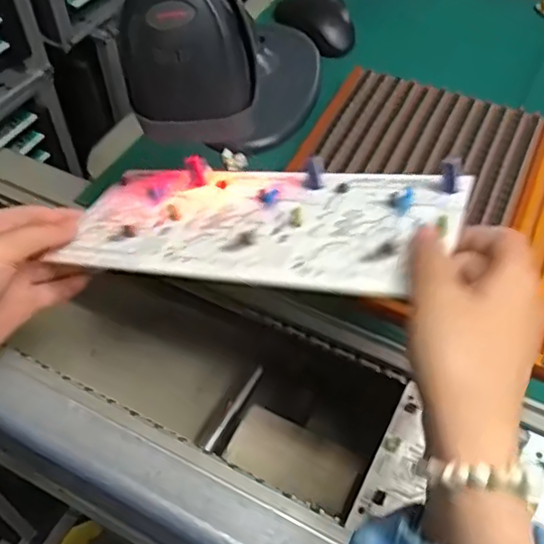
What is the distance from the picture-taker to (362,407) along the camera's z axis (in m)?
0.50

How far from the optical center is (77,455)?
384mm

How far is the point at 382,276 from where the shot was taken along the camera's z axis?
12.60 inches

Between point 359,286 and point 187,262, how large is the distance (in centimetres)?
10.7

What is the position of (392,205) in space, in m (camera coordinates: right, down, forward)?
(0.072, -0.040, 0.368)

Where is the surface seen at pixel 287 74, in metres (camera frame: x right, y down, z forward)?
(0.015, -0.190, 0.596)

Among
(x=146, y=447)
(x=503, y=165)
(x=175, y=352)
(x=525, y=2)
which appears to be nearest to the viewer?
(x=146, y=447)

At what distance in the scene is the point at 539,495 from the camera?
1.196ft

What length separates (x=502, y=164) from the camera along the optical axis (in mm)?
495

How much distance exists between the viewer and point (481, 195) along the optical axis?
0.47 m

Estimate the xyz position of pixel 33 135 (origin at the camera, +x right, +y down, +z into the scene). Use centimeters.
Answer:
(-29.1, -16.7, 75.2)

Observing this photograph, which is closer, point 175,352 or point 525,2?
point 175,352

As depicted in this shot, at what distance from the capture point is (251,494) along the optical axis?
361mm

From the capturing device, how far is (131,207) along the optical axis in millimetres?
428

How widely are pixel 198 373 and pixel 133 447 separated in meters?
0.17

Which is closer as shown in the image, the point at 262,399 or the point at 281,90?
the point at 262,399

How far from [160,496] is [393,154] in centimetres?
31.8

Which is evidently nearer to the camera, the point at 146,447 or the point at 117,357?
the point at 146,447

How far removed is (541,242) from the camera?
1.519ft

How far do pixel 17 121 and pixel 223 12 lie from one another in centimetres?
46.6

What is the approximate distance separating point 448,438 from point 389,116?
351mm

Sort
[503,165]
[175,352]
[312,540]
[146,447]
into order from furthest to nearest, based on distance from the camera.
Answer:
[175,352], [503,165], [146,447], [312,540]

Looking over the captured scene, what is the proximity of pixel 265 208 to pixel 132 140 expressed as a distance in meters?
0.22
